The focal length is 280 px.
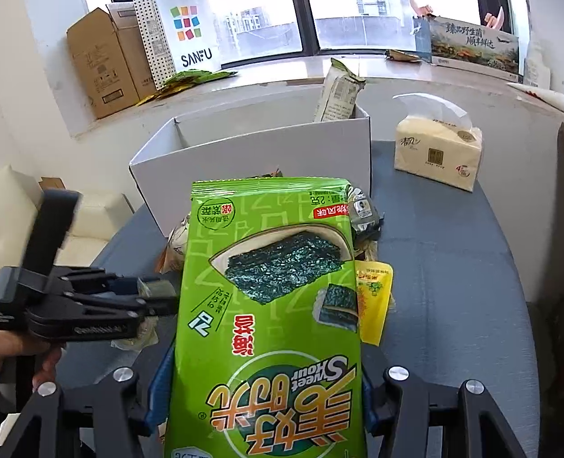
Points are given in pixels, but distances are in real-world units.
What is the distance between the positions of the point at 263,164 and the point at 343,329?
0.250 m

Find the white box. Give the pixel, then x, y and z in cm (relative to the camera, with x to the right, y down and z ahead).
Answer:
(255, 159), at (-2.9, -7.9, 30.3)

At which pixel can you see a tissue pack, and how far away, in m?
(439, 150), 0.341 m

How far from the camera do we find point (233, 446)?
65 millimetres

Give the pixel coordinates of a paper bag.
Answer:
(187, 28)

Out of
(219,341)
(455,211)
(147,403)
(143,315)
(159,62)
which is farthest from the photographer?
(159,62)

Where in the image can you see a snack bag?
(338,91)

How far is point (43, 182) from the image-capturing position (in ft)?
3.139

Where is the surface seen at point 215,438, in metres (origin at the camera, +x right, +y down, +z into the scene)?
(-0.020, 0.065, 0.066)

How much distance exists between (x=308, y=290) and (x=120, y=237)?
40.1 centimetres

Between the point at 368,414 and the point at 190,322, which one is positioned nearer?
the point at 368,414

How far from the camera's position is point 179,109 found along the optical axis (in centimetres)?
58.3

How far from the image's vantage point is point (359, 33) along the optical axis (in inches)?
32.05

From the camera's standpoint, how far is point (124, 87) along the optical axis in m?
0.715

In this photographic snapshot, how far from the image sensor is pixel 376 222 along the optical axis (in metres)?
0.266

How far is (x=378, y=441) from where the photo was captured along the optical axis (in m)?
0.144

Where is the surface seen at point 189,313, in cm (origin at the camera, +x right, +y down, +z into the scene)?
(-3.2, 2.9, 8.8)

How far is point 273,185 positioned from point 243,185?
1.2 cm

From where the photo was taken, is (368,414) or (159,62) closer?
(368,414)

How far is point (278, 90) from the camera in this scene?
0.506 metres

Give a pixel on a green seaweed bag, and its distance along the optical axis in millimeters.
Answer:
(268, 320), 87 millimeters

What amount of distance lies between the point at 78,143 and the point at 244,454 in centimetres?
103.3
